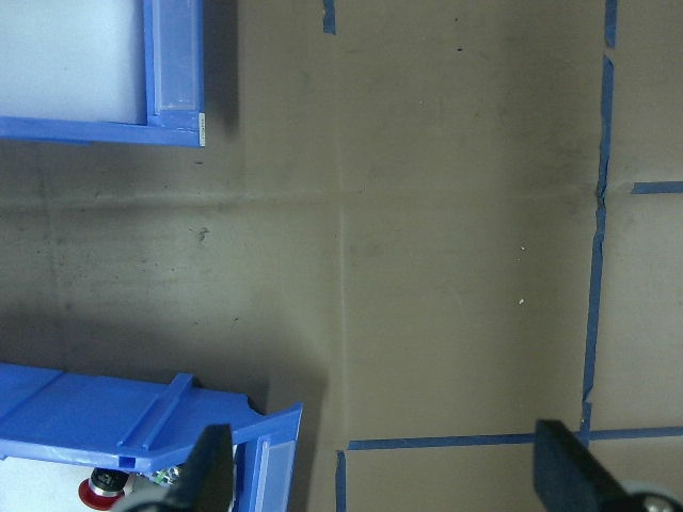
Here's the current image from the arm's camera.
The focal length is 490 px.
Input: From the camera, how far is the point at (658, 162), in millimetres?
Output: 437
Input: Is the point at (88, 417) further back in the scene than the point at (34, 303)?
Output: No.
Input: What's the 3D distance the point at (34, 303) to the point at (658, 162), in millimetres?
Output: 571
